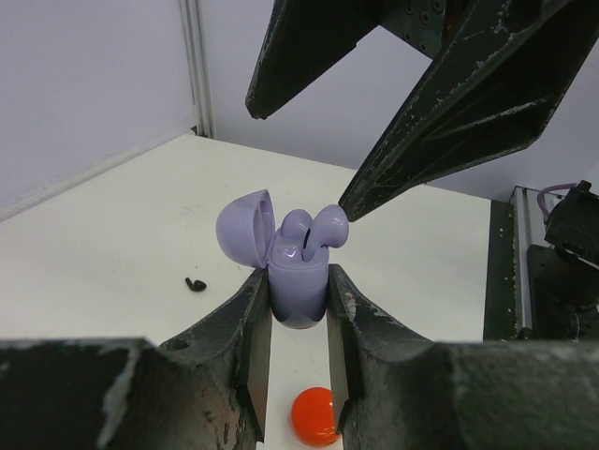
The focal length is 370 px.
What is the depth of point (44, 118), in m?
0.588
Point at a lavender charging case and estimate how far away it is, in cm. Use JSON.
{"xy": [248, 238], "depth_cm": 11.6}
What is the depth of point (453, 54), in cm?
9.9
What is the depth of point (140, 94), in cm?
75.0
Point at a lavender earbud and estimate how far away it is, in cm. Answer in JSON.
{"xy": [329, 230], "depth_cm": 12.7}
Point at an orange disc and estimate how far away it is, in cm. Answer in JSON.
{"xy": [313, 417], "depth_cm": 30.9}
